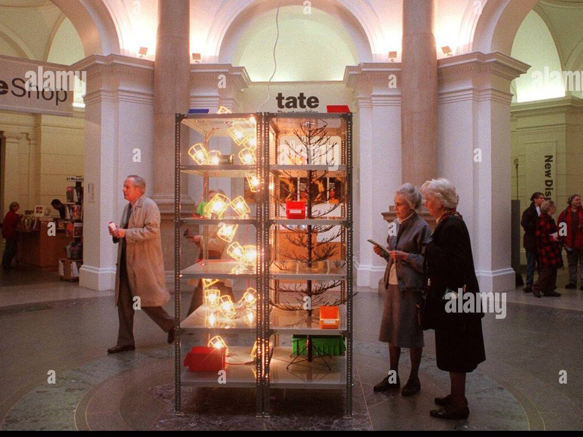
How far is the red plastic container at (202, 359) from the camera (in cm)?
419.5
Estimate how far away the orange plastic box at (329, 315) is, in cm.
409.4
